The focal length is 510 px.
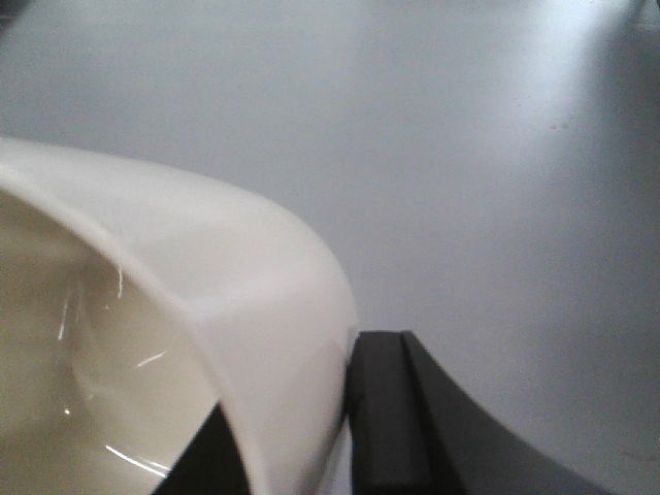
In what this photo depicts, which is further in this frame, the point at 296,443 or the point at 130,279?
the point at 130,279

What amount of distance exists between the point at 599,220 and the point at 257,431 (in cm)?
142.5

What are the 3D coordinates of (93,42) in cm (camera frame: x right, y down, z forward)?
(-90.4, -71.7, 197.4)

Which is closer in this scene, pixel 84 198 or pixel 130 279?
pixel 84 198

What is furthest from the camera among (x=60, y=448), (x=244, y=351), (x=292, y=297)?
(x=60, y=448)

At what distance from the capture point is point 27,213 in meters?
0.14

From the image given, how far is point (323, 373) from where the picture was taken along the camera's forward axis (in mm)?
97

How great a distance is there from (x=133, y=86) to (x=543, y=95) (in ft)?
4.50

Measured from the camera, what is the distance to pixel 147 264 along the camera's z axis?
76mm

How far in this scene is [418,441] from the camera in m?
0.09

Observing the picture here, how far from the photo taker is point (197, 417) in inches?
5.95

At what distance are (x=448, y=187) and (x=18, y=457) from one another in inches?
53.46

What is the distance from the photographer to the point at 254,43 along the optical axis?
74.72 inches

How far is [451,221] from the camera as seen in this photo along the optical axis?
1.35 m

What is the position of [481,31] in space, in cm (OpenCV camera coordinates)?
(54.2, -71.0, 183.9)

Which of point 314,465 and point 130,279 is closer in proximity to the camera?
point 314,465

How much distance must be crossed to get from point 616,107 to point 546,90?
20.8 centimetres

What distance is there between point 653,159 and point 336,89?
37.67 inches

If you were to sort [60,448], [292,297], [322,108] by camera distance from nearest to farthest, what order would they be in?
[292,297], [60,448], [322,108]

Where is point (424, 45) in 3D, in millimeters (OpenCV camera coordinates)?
(335, -650, 1813)

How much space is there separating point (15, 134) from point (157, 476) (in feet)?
6.07

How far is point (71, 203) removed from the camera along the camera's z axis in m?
0.10

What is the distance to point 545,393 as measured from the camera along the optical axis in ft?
3.51
